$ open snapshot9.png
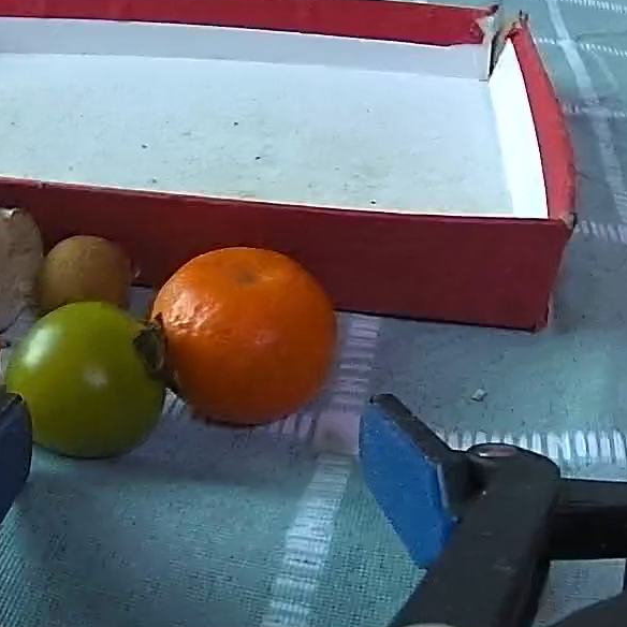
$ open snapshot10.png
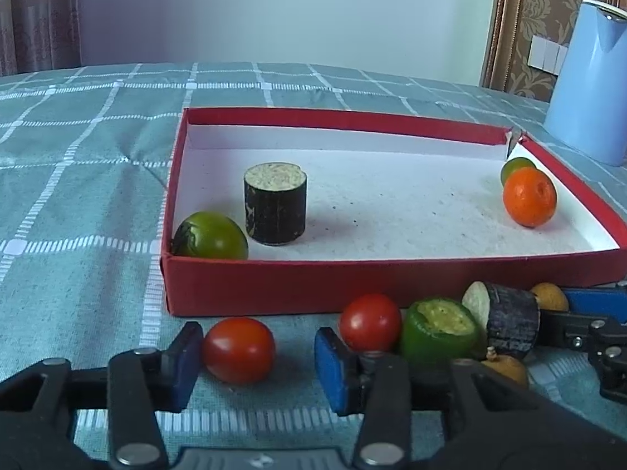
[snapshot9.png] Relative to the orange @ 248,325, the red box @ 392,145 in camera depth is farther.
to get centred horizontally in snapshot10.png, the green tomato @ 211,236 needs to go right.
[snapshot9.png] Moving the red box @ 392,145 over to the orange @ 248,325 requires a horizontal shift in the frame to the left.
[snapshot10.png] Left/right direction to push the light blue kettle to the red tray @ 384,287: left.
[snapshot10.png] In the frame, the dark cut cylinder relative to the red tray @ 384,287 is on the left.
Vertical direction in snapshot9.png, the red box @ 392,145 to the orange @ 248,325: down.
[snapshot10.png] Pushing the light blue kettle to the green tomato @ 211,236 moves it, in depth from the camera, closer
